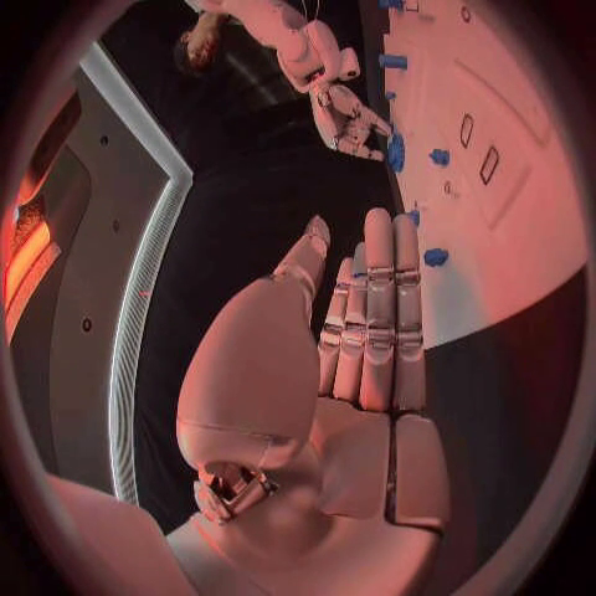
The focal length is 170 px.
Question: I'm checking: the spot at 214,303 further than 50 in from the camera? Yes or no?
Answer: No

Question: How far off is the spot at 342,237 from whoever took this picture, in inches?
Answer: 29.6 in.

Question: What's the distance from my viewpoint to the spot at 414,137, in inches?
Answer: I'd estimate 6.8 in.

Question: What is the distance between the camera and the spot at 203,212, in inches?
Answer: I'd estimate 43.9 in.

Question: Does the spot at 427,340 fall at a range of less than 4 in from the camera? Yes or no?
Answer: No

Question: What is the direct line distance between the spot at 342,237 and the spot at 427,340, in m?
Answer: 0.604 m

